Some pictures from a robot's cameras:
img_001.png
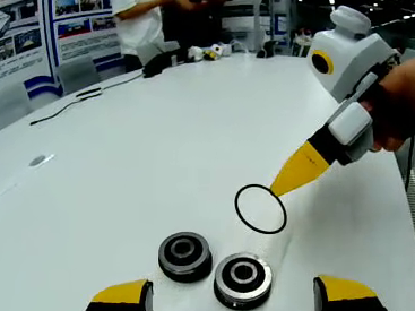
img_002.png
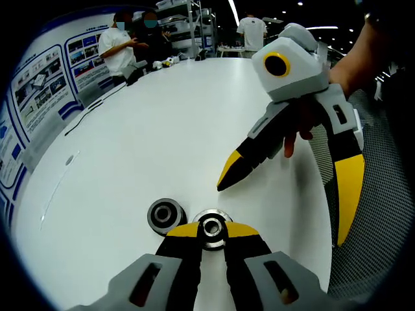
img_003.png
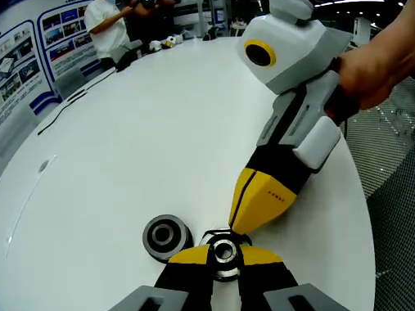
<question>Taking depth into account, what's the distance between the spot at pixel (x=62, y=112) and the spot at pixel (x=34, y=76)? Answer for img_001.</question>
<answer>~1530 mm</answer>
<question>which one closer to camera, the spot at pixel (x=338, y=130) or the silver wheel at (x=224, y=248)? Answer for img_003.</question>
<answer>The spot at pixel (x=338, y=130) sits closer.</answer>
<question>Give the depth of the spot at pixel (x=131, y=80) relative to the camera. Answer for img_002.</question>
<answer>Roughly 775 mm.</answer>
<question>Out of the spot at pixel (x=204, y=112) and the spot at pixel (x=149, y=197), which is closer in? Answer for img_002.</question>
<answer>The spot at pixel (x=149, y=197) is closer.</answer>
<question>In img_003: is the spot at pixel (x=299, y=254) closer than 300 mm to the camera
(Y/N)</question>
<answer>Y.</answer>
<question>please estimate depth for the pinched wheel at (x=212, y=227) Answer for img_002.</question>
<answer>125 mm from the camera.</answer>
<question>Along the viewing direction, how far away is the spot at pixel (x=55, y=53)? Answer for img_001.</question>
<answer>Roughly 1765 mm.</answer>
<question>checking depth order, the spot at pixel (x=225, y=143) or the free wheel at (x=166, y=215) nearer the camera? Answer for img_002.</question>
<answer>The nearer one is the free wheel at (x=166, y=215).</answer>
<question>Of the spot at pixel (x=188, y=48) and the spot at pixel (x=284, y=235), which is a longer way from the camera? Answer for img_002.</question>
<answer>The spot at pixel (x=188, y=48) is farther.</answer>
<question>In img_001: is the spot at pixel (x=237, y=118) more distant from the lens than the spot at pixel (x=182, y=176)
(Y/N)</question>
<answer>Y.</answer>
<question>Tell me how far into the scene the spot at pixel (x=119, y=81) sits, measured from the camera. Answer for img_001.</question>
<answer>1005 mm.</answer>
